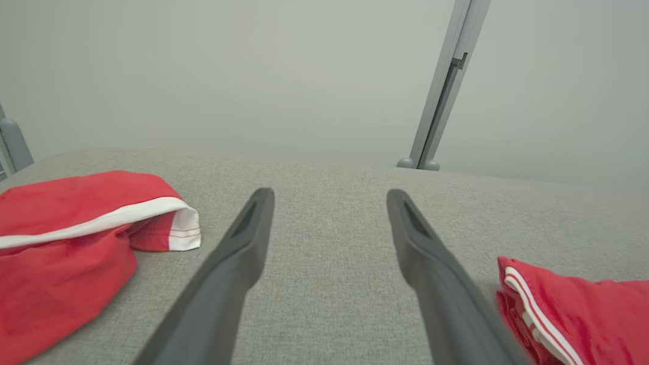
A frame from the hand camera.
For this image, determine the depth of the surface at (442, 152). No need to be exact. around 74 cm
For this image, determine the depth of the surface at (390, 98). No need to be exact. around 66 cm
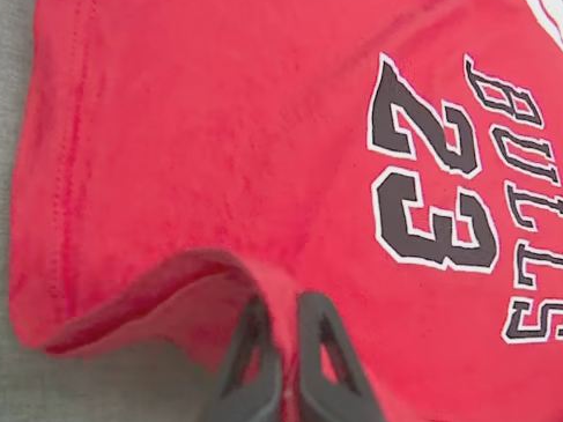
For this image, determine the depth of the surface at (232, 224). No need to be exact. around 20 cm
For this image, determine the depth of the surface at (499, 346). No need to be exact. around 26 cm
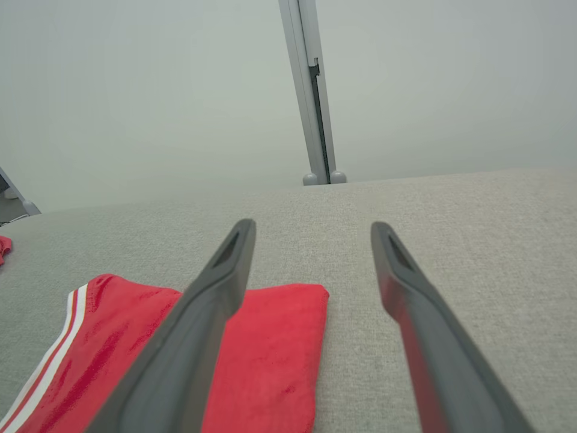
For this image, determine the depth of the surface at (17, 230). No need to be exact. around 55 cm
For this image, determine the depth of the surface at (183, 145). No need to be exact. around 77 cm
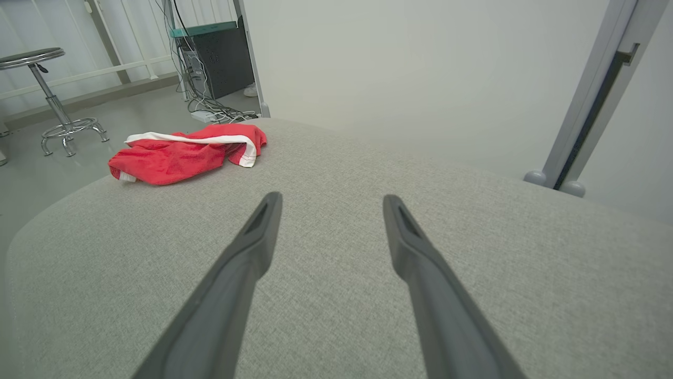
For this image, determine the depth of the surface at (303, 214). No need to be exact. around 28 cm
For this image, determine the depth of the surface at (146, 77). No need to be exact. around 259 cm
